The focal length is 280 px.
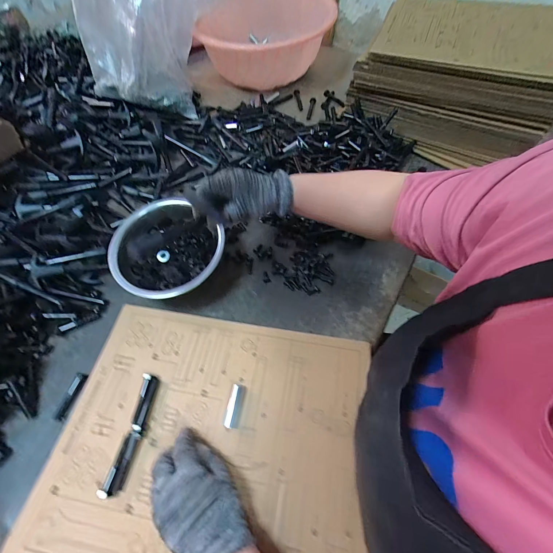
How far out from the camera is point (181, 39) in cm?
68.1

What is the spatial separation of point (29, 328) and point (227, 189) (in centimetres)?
36.7

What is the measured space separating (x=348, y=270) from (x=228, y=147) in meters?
0.40

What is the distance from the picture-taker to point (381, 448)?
0.737 feet

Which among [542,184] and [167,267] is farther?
[167,267]

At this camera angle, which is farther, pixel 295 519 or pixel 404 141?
pixel 404 141

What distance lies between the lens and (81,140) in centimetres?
56.1

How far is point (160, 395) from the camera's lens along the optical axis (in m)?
0.37

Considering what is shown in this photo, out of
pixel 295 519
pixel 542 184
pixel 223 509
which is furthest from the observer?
pixel 295 519

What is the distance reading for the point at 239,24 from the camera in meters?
0.86

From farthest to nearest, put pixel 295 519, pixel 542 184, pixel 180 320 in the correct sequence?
pixel 180 320, pixel 295 519, pixel 542 184

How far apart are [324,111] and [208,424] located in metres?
0.74

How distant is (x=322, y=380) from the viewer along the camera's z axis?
37.2 centimetres

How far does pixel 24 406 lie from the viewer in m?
0.37

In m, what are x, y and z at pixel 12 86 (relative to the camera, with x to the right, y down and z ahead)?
(-0.748, -0.539, 0.780)

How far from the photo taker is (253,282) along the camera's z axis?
0.46 meters

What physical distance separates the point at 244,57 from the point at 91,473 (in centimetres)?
81.2

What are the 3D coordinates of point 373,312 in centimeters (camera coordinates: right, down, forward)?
(15.1, 5.7, 43.0)

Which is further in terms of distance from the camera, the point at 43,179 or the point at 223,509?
the point at 43,179

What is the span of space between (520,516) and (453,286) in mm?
169

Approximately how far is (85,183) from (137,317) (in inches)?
13.08

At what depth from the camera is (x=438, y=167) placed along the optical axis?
589mm

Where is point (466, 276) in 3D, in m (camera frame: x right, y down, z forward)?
(0.165, 0.000, 0.239)
